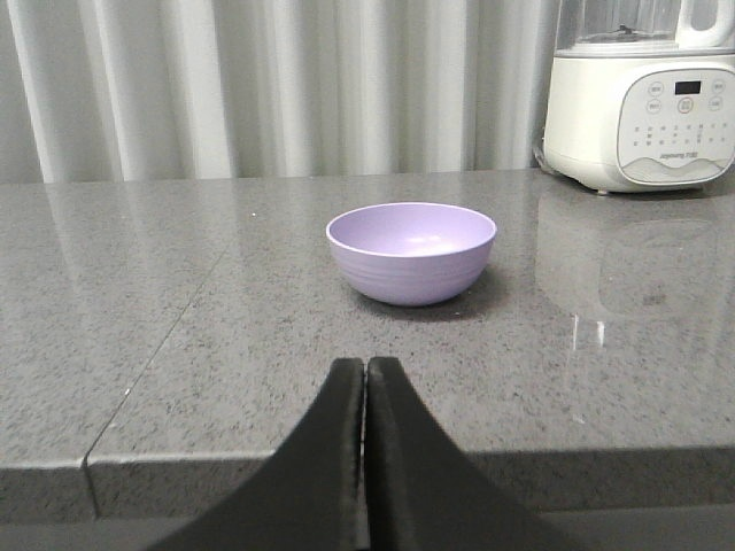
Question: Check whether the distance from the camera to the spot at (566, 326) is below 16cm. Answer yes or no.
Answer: no

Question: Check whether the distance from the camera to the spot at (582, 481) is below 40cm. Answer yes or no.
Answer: yes

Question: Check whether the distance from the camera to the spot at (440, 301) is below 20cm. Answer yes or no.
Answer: no

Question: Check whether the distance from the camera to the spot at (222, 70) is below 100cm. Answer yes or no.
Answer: yes

